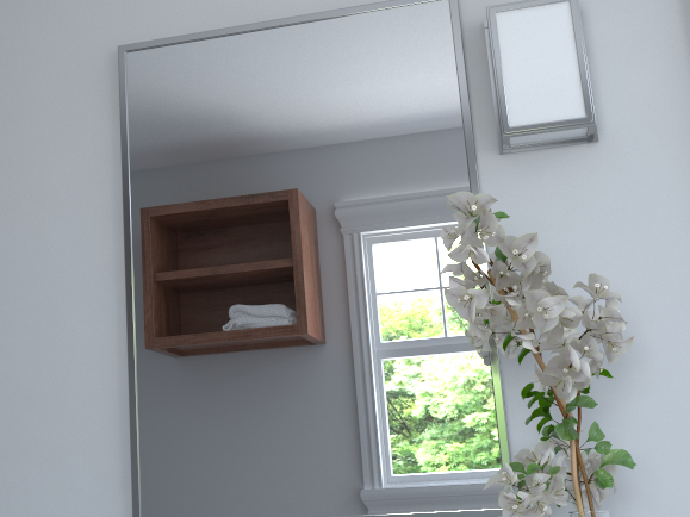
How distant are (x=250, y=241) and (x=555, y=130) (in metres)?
0.59

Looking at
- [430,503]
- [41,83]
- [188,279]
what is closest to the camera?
[430,503]

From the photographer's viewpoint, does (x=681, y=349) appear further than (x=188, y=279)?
No

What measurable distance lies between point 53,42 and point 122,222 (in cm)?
44

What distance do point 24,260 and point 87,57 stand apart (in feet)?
1.47

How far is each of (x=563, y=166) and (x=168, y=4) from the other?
869 millimetres

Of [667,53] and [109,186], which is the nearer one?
[667,53]

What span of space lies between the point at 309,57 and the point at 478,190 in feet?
1.40

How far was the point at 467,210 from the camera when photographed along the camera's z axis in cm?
159

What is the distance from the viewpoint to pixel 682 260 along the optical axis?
1906 millimetres

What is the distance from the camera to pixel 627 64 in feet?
6.51

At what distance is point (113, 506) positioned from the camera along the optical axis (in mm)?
1992

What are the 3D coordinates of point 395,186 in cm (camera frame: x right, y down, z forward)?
(9, -14, 199)

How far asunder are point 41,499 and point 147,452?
24cm

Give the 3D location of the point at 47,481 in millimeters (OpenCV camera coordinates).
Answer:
(-578, 435, 2023)

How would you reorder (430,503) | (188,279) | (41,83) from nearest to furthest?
1. (430,503)
2. (188,279)
3. (41,83)

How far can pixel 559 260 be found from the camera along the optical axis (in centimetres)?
194

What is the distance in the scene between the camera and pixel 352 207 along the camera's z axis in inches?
78.6

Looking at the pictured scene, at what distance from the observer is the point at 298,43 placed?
208 centimetres

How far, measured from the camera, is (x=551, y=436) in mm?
1742

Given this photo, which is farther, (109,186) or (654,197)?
(109,186)

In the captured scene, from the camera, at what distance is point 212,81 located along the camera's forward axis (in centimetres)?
209

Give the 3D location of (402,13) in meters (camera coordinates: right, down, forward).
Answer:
(0.11, -0.47, 2.05)
